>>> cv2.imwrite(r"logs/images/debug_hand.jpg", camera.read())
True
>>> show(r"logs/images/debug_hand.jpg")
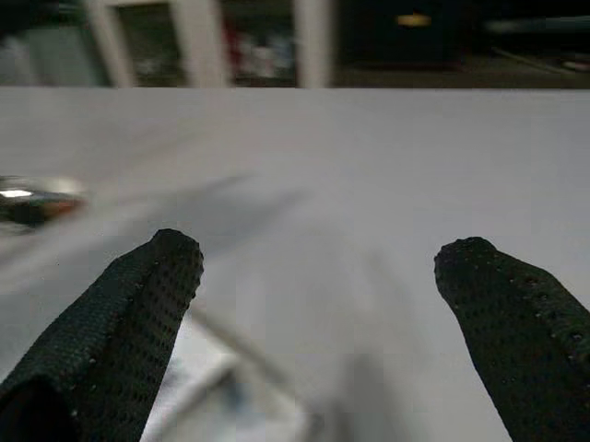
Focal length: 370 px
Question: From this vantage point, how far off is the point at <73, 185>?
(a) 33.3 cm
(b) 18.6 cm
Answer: a

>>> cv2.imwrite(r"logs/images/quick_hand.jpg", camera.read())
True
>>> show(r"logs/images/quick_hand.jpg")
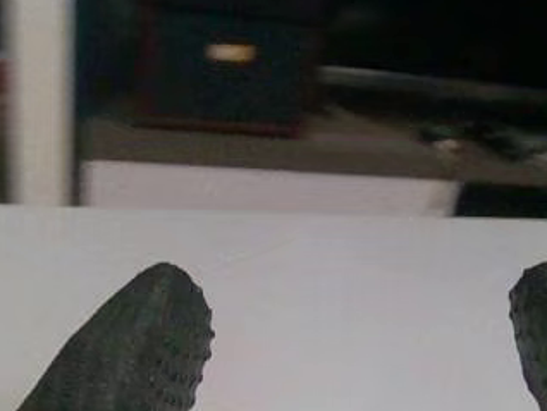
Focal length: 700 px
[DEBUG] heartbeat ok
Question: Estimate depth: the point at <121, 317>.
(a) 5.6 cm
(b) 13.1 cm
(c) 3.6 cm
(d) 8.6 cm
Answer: d

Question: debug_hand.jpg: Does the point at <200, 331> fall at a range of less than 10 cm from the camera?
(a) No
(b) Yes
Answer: a

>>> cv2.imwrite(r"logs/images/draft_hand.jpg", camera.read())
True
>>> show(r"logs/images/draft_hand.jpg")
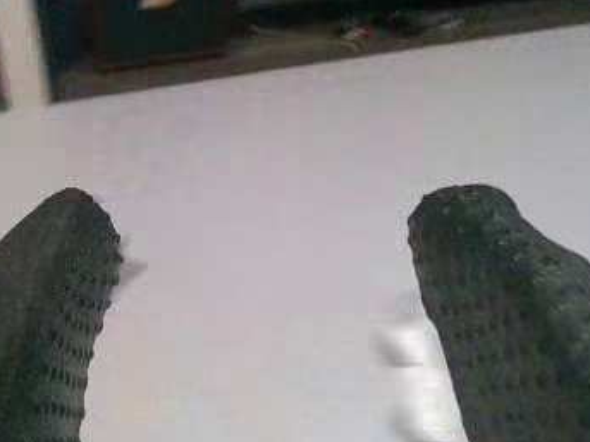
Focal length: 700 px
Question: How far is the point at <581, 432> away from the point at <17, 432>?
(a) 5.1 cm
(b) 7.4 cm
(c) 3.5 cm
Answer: a

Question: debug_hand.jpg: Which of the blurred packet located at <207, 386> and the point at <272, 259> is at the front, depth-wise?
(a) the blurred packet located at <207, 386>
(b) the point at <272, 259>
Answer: a

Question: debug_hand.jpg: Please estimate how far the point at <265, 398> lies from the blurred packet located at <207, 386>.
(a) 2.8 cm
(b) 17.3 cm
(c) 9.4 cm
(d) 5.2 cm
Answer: a

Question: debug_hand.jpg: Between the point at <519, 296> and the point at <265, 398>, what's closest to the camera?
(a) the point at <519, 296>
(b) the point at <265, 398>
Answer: a

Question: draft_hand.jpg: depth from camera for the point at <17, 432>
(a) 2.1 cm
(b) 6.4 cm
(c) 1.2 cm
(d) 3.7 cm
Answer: b

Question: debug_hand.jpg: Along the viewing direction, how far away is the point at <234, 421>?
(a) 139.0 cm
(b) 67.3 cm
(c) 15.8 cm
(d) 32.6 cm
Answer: c

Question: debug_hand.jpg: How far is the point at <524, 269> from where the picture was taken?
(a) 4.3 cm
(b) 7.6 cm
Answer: b

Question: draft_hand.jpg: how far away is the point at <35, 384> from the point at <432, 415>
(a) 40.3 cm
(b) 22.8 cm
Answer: b

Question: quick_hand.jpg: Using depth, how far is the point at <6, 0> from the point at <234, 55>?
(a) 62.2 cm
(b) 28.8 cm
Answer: b

